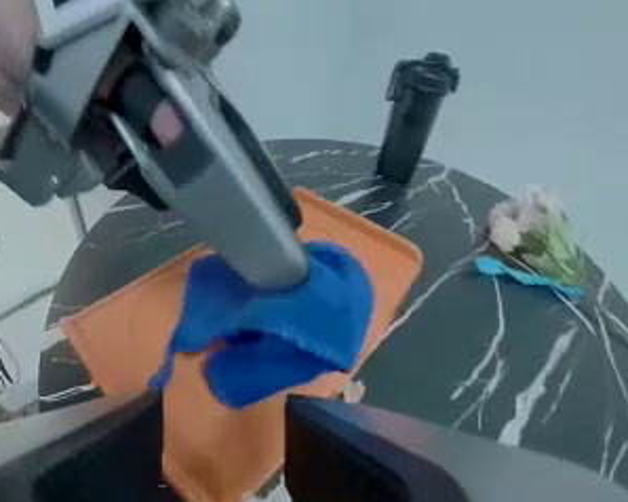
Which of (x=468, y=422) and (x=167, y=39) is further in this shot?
(x=468, y=422)

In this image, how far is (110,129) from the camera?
11.1 cm

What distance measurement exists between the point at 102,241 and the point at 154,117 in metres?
0.28

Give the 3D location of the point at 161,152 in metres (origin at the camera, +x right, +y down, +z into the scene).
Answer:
(-0.059, -0.040, 0.112)

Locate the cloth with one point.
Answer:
[279, 325]

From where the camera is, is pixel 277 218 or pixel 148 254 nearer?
pixel 277 218

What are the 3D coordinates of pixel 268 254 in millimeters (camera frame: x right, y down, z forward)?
(-19, 1, 136)

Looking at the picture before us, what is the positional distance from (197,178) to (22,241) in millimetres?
1044

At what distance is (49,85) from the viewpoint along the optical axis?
0.08 m

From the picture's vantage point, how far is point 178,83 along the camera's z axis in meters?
0.10

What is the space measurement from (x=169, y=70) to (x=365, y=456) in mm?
133

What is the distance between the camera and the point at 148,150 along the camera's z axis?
0.365 ft

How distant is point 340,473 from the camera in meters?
0.08

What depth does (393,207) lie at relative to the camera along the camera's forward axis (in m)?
0.49

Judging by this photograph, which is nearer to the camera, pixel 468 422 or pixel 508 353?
pixel 468 422

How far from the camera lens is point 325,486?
8.9cm

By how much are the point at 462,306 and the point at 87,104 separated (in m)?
0.38

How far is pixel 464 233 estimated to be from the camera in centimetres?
48.0
